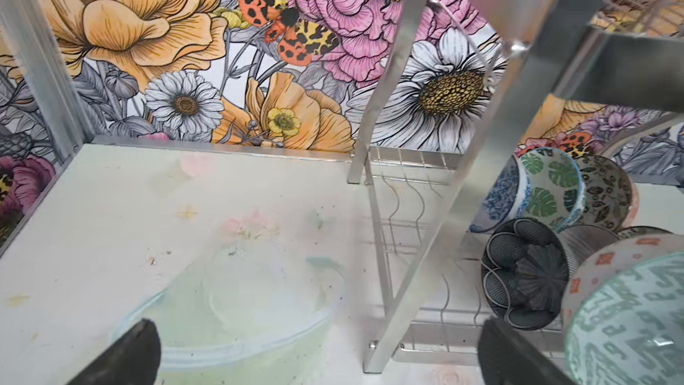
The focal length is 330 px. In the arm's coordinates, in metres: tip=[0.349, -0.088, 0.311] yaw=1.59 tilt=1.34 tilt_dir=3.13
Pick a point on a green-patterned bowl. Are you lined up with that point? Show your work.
Green-patterned bowl: pixel (678, 343)
Spot straight below the gripper: below the picture
Gap right in the picture ≈ 0.249 m
Gap up in the picture ≈ 0.048 m
Picture right, in the arm's axes = (cos(yaw), sin(yaw)) = (cos(1.59), sin(1.59)) = (-0.019, 1.000)
Picture up, in the arm's axes = (-sin(yaw), cos(yaw)) = (-1.000, -0.019)
Move = gap right × picture right + gap up × picture up = 0.249 × (-0.019, 1.000) + 0.048 × (-1.000, -0.019) = (-0.053, 0.248) m
New position = tip + move = (0.349, -0.088) + (-0.053, 0.248) = (0.296, 0.160) m
Length of the move = √((-0.053)² + 0.248²) = 0.254 m
Lined up (within 0.02 m)? 0.254 ≥ 0.02, so no
